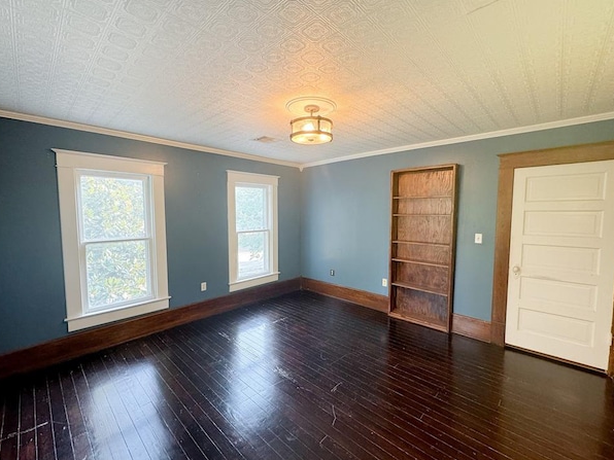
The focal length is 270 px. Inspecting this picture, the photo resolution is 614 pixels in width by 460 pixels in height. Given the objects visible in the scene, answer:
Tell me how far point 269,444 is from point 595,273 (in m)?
3.31

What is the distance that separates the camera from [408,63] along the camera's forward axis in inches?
66.5

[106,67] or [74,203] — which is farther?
[74,203]

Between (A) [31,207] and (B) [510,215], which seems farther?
(B) [510,215]

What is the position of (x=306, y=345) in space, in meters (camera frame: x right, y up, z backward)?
(-0.01, -1.35, -3.16)

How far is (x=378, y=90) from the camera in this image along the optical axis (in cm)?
205

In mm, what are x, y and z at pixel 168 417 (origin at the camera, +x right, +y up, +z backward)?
(-1056, -1425, -2023)

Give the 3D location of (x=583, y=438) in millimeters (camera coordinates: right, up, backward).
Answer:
(1887, -1431, -1903)

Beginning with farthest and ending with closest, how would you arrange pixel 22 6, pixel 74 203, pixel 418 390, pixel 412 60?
pixel 74 203 > pixel 418 390 > pixel 412 60 > pixel 22 6

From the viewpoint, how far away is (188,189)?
3789 millimetres

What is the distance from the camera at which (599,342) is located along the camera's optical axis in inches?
106

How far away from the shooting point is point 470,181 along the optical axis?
3434 millimetres

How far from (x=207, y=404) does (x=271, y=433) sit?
0.62m

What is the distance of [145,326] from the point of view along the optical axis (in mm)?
3381

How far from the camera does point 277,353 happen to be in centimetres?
297

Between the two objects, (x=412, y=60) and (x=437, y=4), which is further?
(x=412, y=60)

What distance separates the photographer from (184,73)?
5.80ft

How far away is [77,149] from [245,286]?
286cm

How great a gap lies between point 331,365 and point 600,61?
302cm

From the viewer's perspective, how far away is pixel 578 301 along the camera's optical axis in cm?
278

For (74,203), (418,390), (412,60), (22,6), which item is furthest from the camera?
(74,203)

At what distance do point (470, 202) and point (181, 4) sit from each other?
3494 millimetres

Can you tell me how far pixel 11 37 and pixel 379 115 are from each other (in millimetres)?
2552
